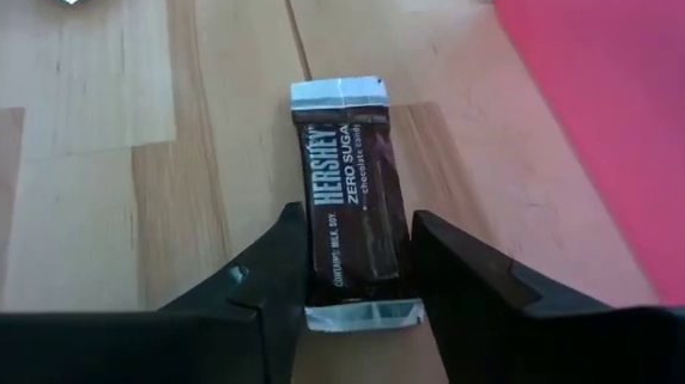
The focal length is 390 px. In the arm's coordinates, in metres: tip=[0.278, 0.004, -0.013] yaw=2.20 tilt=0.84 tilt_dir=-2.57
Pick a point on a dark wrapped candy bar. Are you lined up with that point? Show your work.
Dark wrapped candy bar: pixel (351, 212)
Spot straight below the gripper: (367, 231)
Gap right in the picture ~ -0.005 m
Gap up in the picture ~ 0.003 m
Picture right, in the arm's axes = (cos(yaw), sin(yaw)) = (cos(2.20), sin(2.20)) = (-0.589, 0.808)
Picture up, in the arm's axes = (-sin(yaw), cos(yaw)) = (-0.808, -0.589)
Move = gap right * picture right + gap up * picture up = -0.005 * (-0.589, 0.808) + 0.003 * (-0.808, -0.589) = (0.001, -0.006) m
Goal = tip + move = (0.278, 0.004) + (0.001, -0.006) = (0.279, -0.002) m
Length of the move = sqrt(0.001**2 + (-0.006)**2) = 0.006 m
Lined up (within 0.02 m)? 0.006 < 0.02, so yes
